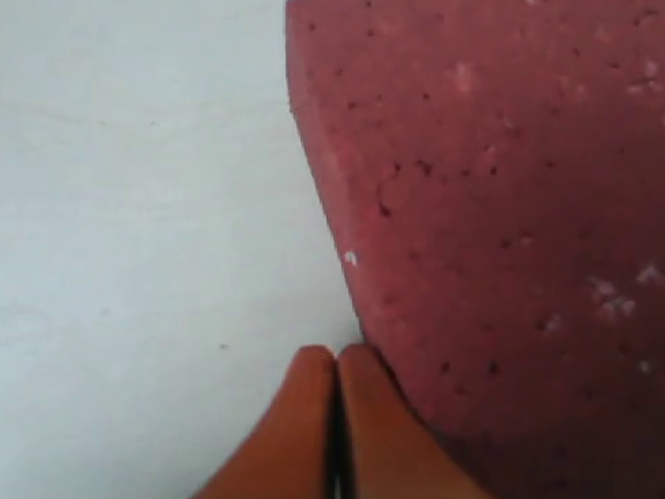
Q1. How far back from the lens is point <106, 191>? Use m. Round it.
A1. 0.14m

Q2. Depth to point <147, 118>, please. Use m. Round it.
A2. 0.14m

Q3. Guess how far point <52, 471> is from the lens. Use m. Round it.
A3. 0.13m

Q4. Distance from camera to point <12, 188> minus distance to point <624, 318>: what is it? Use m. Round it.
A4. 0.04m

